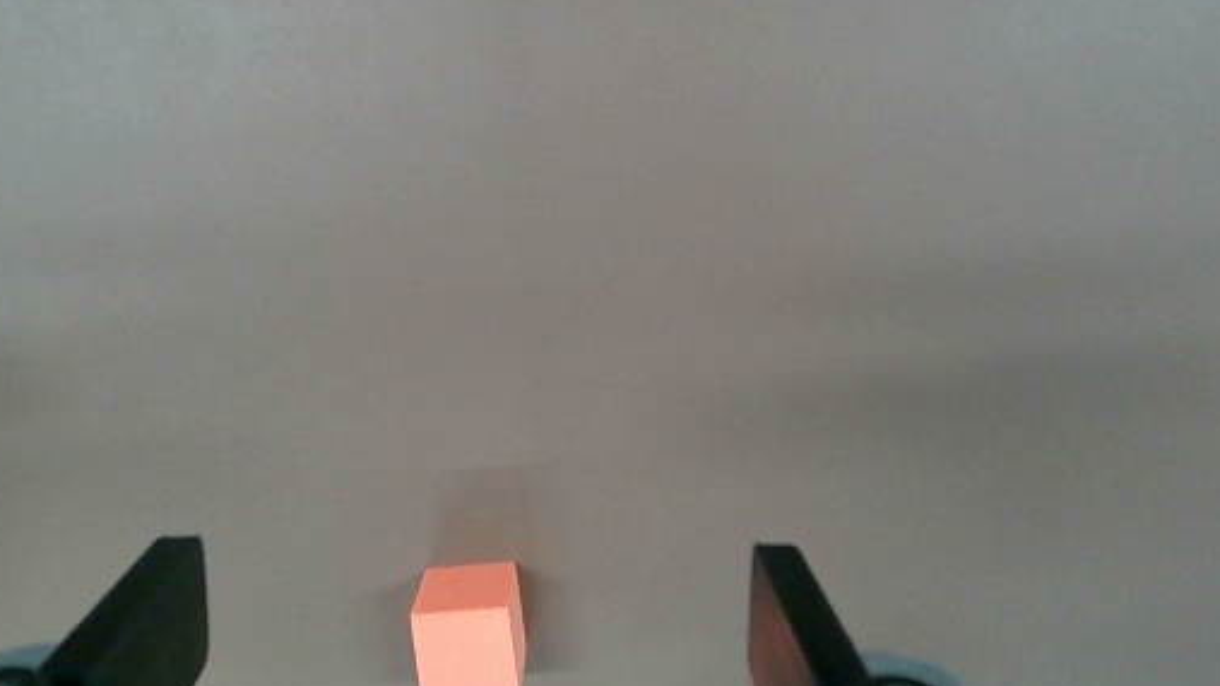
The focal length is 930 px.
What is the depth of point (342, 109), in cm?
57.7
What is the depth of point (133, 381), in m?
0.605
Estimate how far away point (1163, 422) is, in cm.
59.2
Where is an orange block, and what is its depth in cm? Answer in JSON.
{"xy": [470, 627], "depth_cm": 56.4}
